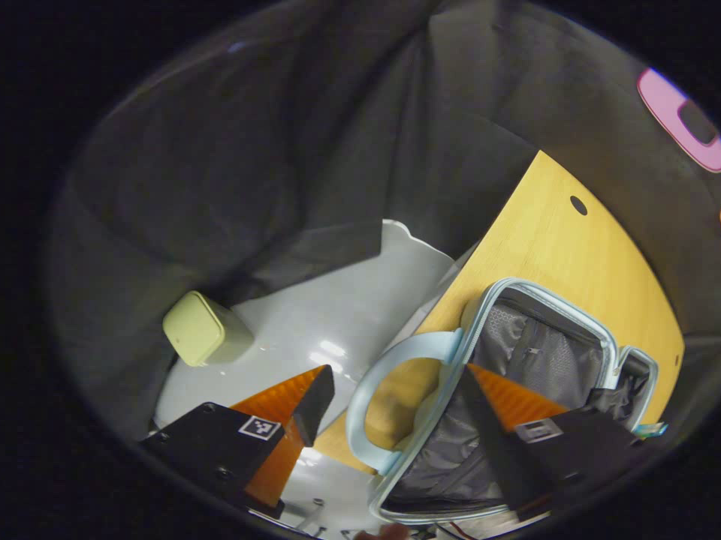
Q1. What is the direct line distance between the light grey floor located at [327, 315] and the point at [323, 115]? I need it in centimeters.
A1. 75.2 cm

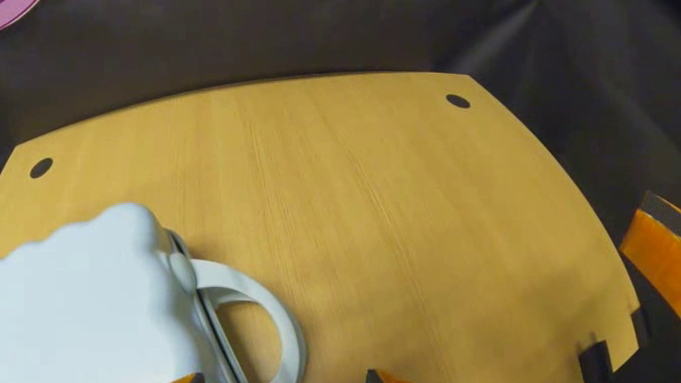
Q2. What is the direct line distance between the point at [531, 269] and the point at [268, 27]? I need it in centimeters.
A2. 58.3 cm

